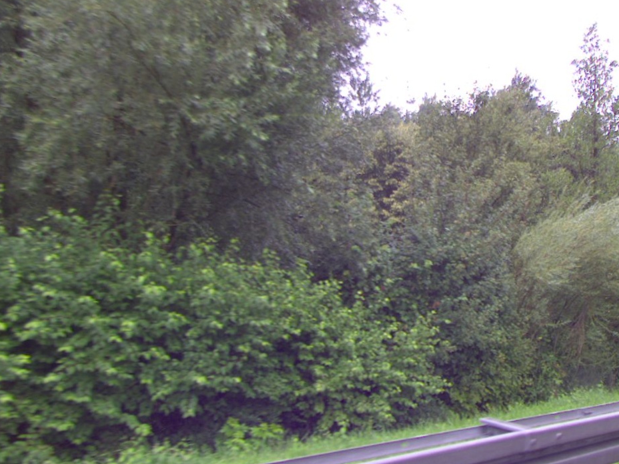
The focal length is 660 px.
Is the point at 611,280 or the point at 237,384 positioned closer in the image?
the point at 237,384

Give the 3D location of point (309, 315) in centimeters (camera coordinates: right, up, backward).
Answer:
(1, -110, -903)

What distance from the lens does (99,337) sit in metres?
7.28

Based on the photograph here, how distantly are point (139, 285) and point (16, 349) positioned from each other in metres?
1.45

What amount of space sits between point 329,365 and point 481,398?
3481mm

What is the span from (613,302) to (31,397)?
996 centimetres

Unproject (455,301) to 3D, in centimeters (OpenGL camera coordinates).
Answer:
(249, -113, -1104)

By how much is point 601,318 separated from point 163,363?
828 centimetres

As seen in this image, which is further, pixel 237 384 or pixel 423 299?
pixel 423 299

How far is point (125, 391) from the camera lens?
7681 mm

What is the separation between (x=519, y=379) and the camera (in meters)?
11.1

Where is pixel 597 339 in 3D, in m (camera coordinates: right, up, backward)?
(5.40, -1.92, -11.80)

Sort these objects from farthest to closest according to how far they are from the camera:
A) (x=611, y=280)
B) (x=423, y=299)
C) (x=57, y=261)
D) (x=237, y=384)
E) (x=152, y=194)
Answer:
(x=611, y=280)
(x=423, y=299)
(x=152, y=194)
(x=237, y=384)
(x=57, y=261)

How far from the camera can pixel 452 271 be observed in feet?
33.2

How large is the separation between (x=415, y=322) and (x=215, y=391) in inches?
129

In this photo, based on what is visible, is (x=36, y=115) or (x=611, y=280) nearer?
(x=36, y=115)

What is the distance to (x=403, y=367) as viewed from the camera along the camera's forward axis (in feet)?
30.2

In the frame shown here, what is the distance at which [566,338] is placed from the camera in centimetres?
1235

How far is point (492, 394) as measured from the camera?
10871 mm

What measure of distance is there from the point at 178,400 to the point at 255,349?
103 centimetres

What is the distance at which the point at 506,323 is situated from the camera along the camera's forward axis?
10610 mm

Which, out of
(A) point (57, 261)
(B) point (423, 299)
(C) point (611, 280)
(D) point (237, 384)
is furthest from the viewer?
(C) point (611, 280)

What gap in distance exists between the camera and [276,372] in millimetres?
8618
